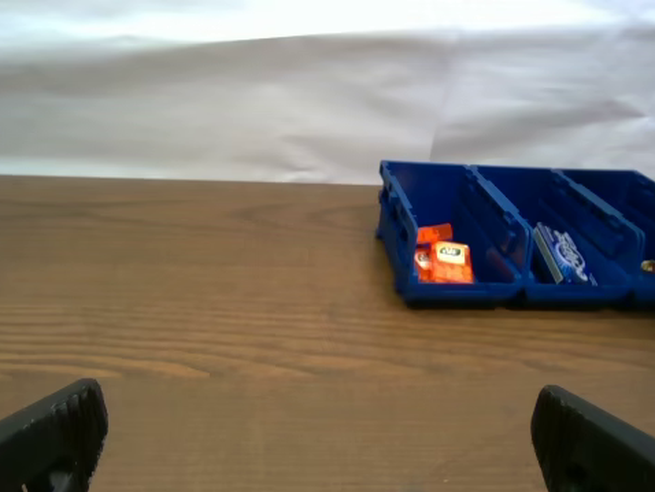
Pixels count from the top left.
What gripper opening do I need for the orange box at (x=451, y=255)?
Answer: That'd be about 35 millimetres.
How far away from the viewer does the orange box at (x=451, y=255) sit?
Answer: It's about 413 millimetres away.
